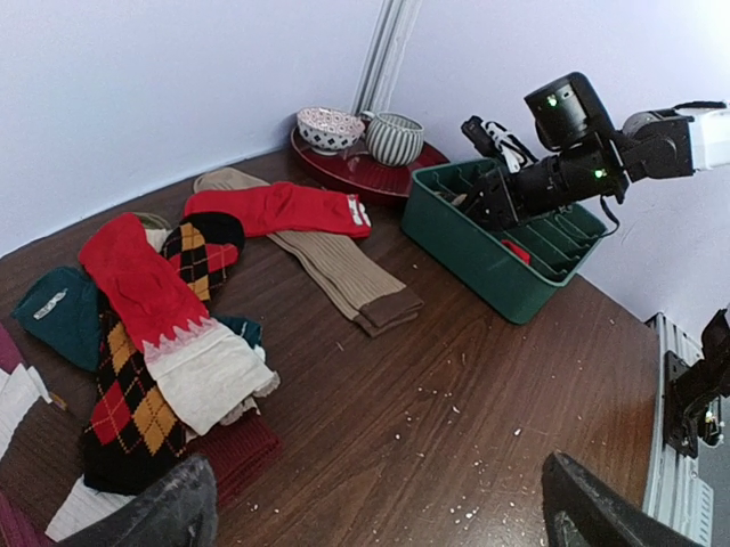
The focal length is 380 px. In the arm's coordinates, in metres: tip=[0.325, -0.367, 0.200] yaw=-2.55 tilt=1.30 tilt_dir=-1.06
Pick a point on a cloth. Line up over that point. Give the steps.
Cloth: at (57, 310)
Where the gripper would land: below the picture
Gap right in the picture ≈ -0.259 m
Gap up in the picture ≈ 0.147 m
Picture right, in the arm's axes = (cos(yaw), sin(yaw)) = (cos(-2.55), sin(-2.55)) = (-0.830, -0.558)
Picture up, in the arm's axes = (-sin(yaw), cos(yaw)) = (0.558, -0.830)
Move = gap right · picture right + gap up · picture up = -0.259 · (-0.830, -0.558) + 0.147 · (0.558, -0.830) = (0.297, 0.023) m
New position = tip + move = (0.325, -0.367) + (0.297, 0.023) = (0.622, -0.344) m
Distance to move = √(0.297² + 0.023²) = 0.298 m
Lined up to begin with (within 0.02 m)? 0.298 ≥ 0.02, so no
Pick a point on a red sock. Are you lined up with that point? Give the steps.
Red sock: at (282, 205)
Where the gripper would land: below the picture
Gap right in the picture ≈ -0.083 m
Gap up in the picture ≈ 0.366 m
Picture right, in the arm's axes = (cos(yaw), sin(yaw)) = (cos(-2.55), sin(-2.55)) = (-0.830, -0.558)
Picture up, in the arm's axes = (-sin(yaw), cos(yaw)) = (0.558, -0.830)
Move = gap right · picture right + gap up · picture up = -0.083 · (-0.830, -0.558) + 0.366 · (0.558, -0.830) = (0.273, -0.257) m
New position = tip + move = (0.325, -0.367) + (0.273, -0.257) = (0.598, -0.624) m
Distance to move = √(0.273² + (-0.257)²) = 0.375 m
Lined up (within 0.02 m)? 0.375 ≥ 0.02, so no
